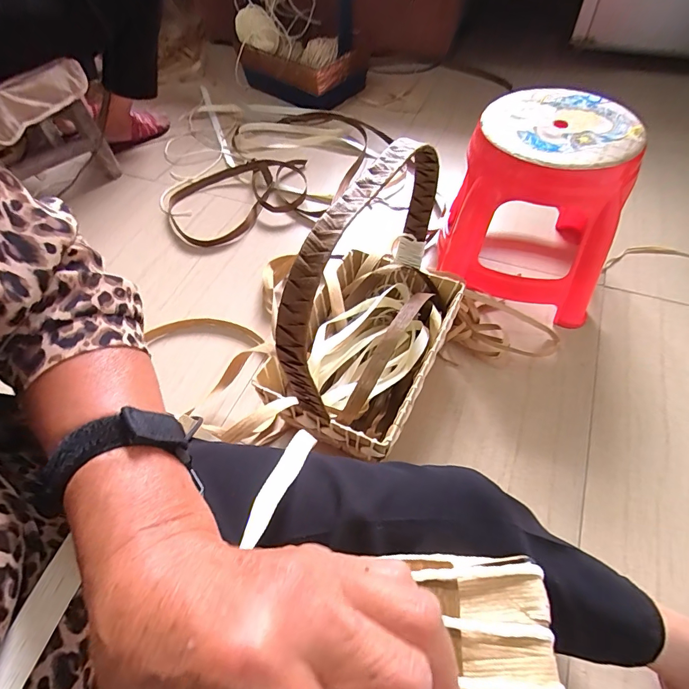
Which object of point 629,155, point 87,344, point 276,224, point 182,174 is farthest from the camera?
point 182,174

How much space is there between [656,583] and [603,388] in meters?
0.321

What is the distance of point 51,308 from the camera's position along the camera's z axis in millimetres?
238

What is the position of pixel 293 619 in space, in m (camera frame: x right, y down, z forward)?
(-0.016, 0.089, 0.136)

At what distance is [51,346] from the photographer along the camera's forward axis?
0.229m

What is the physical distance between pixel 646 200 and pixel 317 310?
1.033 m

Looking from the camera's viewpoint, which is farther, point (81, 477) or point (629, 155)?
point (629, 155)

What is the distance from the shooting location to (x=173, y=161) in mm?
1285

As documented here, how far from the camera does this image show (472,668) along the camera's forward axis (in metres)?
0.181

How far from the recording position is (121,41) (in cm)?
107.7

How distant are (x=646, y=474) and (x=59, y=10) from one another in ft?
4.990

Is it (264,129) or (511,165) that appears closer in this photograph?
(511,165)

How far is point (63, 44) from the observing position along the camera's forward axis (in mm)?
992

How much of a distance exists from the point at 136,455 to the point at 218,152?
1282 mm

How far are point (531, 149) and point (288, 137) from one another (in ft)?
2.885

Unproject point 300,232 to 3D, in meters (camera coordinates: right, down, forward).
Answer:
(-0.112, -0.283, 1.069)

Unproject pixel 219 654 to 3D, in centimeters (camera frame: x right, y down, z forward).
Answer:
(-3.6, 9.1, 12.4)

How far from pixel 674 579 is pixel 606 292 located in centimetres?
54.7

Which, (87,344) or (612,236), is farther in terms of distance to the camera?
(612,236)

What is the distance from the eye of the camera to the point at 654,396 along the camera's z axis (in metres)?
0.769

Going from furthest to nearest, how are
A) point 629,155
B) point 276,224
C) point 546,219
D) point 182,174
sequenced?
1. point 182,174
2. point 276,224
3. point 546,219
4. point 629,155

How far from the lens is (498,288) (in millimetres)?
828

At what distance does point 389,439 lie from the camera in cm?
57.9
